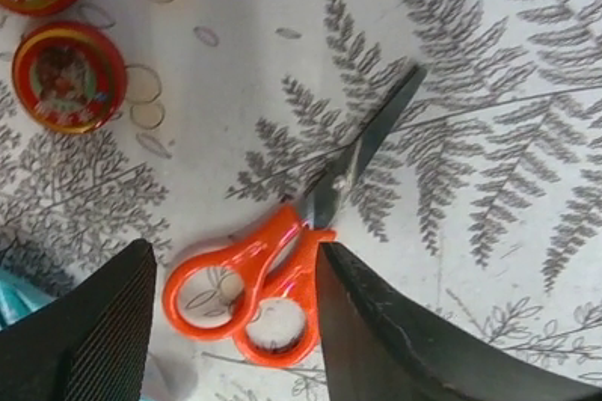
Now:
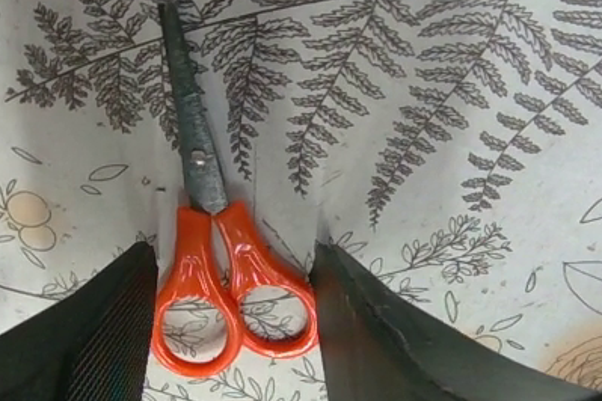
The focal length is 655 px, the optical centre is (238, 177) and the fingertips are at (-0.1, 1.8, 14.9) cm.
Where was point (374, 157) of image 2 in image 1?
[549, 231]
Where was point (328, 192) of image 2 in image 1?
[506, 263]
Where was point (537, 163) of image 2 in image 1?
out of view
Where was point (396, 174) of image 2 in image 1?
[569, 245]
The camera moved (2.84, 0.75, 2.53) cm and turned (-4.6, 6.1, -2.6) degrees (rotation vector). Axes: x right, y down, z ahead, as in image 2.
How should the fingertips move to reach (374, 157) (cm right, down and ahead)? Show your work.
In image 1: (549, 231)
Lens distortion: small
Corrected for the turn = (549, 231) rotated by (4.6, -6.1, 2.6) degrees = (465, 189)
Shift in x = 465 - 374 = 91 px
Pixels from centre = 465 - 238 = 227 px
Depth = (focal length · move right - pixels from centre · move ahead) / shift = (655 · 2.84 - 227 · 2.53) / 91 = (1860.2 - 574.31) / 91 = 1285.89 / 91 = 14.1 cm
Right of the camera = (x - centre x) · depth / focal length = (374 - 238) · 14.1 / 655 = 2.9 cm
Down from the camera = (y - centre y) · depth / focal length = (157 - 177) · 14.1 / 655 = -0.4 cm
Offset = (right, down, depth) - fingertips = (2.9, -0.4, 14.1) - (-0.1, 1.8, 14.9) = (3.0, -2.2, -0.8) cm
Between the fingers? no
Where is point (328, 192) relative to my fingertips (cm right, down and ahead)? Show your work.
In image 1: (506, 263)
Lens distortion: small
Corrected for the turn = (506, 263) rotated by (4.6, -6.1, 2.6) degrees = (423, 218)
Shift in x = 423 - 328 = 95 px
Pixels from centre = 423 - 238 = 185 px
Depth = (focal length · move right - pixels from centre · move ahead) / shift = (655 · 2.84 - 185 · 2.53) / 95 = (1860.2 - 468.05) / 95 = 1392.15 / 95 = 14.7 cm
Right of the camera = (x - centre x) · depth / focal length = (328 - 238) · 14.7 / 655 = 2.0 cm
Down from the camera = (y - centre y) · depth / focal length = (192 - 177) · 14.7 / 655 = 0.3 cm
Offset = (right, down, depth) - fingertips = (2.0, 0.3, 14.7) - (-0.1, 1.8, 14.9) = (2.1, -1.5, -0.2) cm
Between the fingers? maybe
